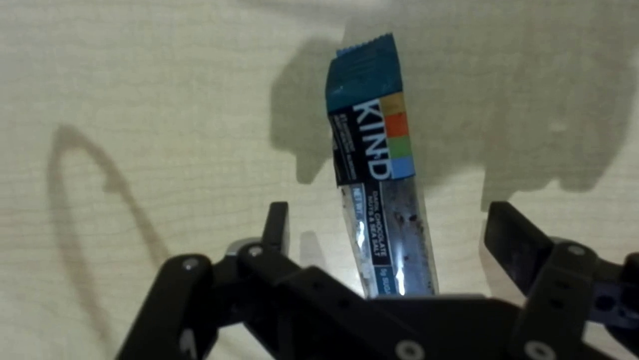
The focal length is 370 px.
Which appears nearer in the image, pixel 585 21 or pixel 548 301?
pixel 548 301

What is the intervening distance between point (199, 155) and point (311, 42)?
0.09m

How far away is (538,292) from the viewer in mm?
89

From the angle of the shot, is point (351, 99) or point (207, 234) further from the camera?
point (207, 234)

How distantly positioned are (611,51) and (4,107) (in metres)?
0.32

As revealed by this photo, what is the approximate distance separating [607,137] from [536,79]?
0.134 ft

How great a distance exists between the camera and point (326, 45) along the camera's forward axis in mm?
179

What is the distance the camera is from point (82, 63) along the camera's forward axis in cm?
20.3

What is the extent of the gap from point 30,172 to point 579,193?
302 mm

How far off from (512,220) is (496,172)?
42 mm

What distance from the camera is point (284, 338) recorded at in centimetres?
9.8

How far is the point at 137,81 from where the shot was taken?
0.20 metres

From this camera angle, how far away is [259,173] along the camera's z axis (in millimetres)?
198

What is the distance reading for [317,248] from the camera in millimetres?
200

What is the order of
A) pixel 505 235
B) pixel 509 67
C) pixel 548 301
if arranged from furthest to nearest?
pixel 509 67
pixel 505 235
pixel 548 301

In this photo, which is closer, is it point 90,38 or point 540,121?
point 540,121

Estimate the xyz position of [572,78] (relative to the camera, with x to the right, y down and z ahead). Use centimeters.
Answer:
(11.2, -4.5, 16.3)

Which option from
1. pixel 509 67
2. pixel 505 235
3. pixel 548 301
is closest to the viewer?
pixel 548 301

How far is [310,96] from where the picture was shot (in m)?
0.18

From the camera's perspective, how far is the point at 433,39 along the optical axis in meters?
0.17

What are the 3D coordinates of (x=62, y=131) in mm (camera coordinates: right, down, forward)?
(-151, -29, 213)

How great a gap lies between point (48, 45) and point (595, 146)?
286 millimetres

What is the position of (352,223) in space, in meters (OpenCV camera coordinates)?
(0.015, 0.021, 0.178)
